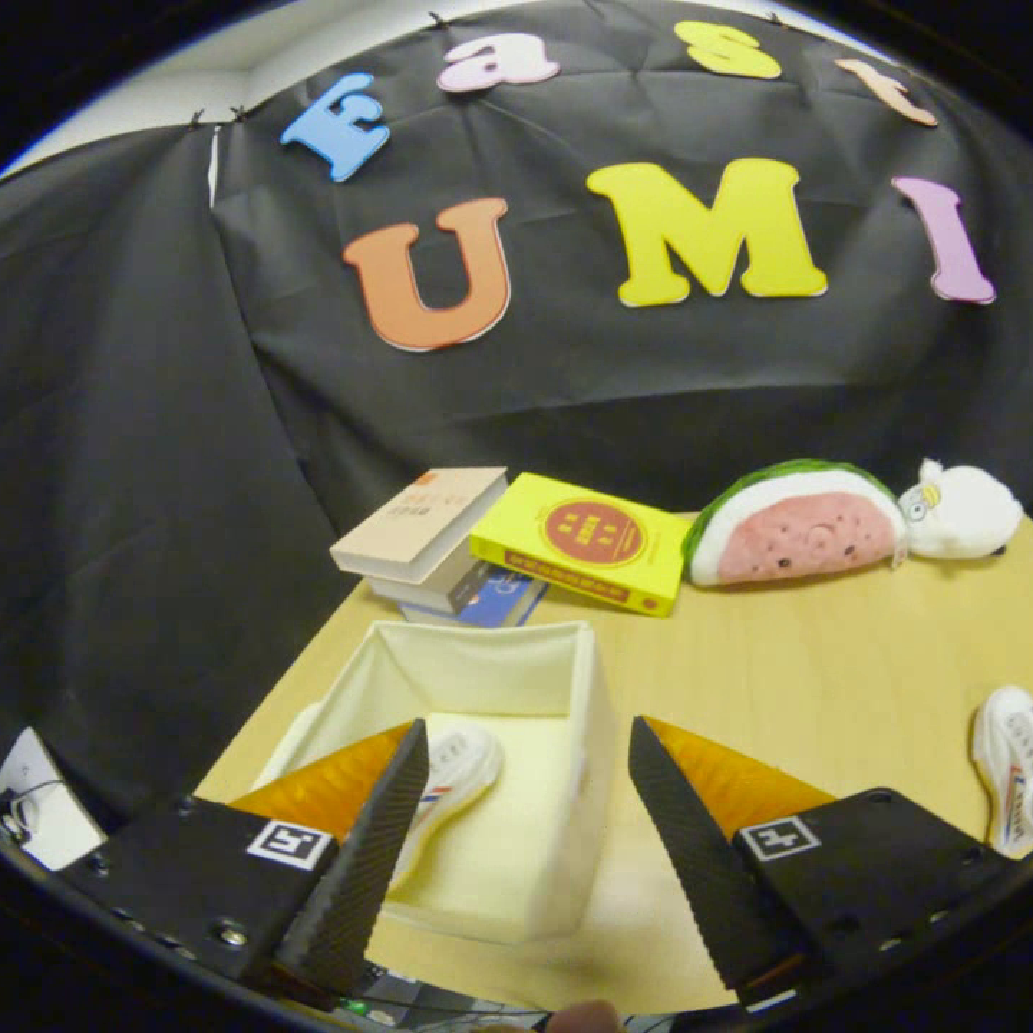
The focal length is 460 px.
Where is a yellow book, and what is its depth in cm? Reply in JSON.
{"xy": [586, 543], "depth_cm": 56.7}
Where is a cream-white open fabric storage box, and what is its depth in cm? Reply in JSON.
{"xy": [524, 673], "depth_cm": 36.3}
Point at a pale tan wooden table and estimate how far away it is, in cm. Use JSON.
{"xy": [841, 673], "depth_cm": 37.1}
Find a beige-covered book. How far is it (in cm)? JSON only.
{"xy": [421, 518], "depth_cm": 65.0}
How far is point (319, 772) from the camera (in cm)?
10.1
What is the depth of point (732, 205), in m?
0.51
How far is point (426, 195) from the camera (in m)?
0.60
